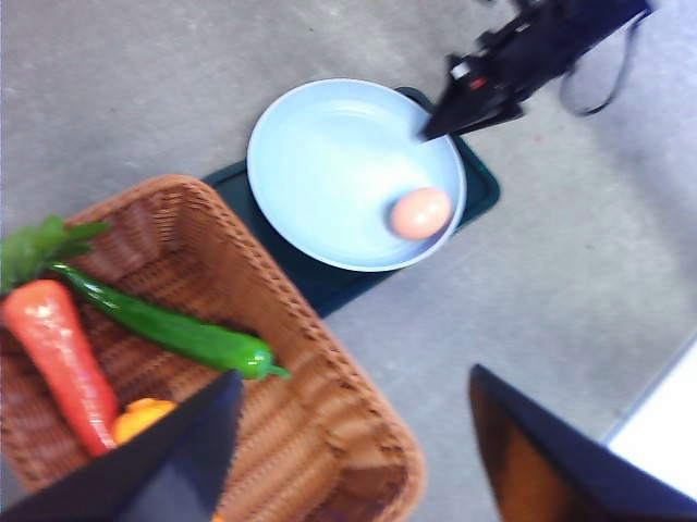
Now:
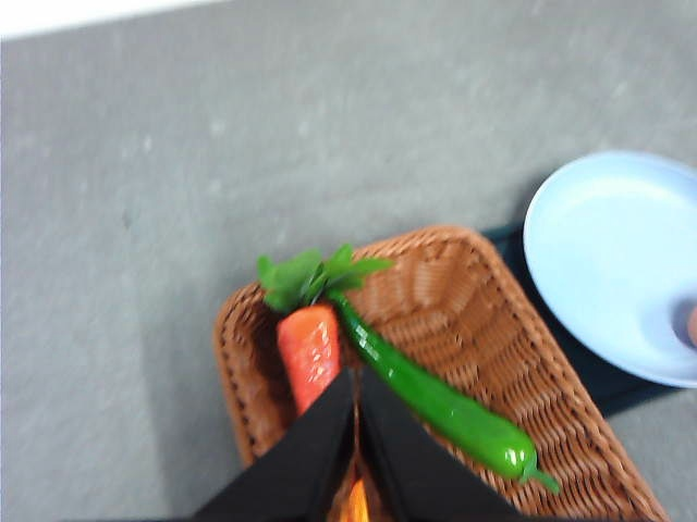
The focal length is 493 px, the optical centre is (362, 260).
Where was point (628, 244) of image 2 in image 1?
[347, 160]
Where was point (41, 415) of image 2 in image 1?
out of view
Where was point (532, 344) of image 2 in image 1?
[254, 268]
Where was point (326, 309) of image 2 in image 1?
[48, 281]
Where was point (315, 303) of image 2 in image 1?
[37, 278]
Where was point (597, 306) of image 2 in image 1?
[324, 219]
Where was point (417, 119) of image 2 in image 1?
[138, 63]
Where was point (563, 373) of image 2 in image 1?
[280, 286]
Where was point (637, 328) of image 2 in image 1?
[357, 231]
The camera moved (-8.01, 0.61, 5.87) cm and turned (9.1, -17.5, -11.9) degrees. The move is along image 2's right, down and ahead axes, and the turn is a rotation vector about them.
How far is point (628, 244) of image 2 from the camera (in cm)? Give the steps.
Same point in image 1: (347, 160)
Lens distortion: small
Corrected for the turn = (347, 160) rotated by (-9.1, 17.5, 11.9) degrees = (513, 252)
Shift in x = 513 - 628 = -115 px
Pixels from centre = 513 - 362 = 151 px
Depth = (focal length * move right - pixels from centre * move ahead) / shift = (493 * (-8.01) - 151 * 5.87) / (-115) = (-3948.93 - 886.37) / (-115) = -4835.3 / (-115) = 42.0 cm
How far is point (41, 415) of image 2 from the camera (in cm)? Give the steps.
Same point in image 1: out of view, so can't triangulate
Depth: about 34.1 cm
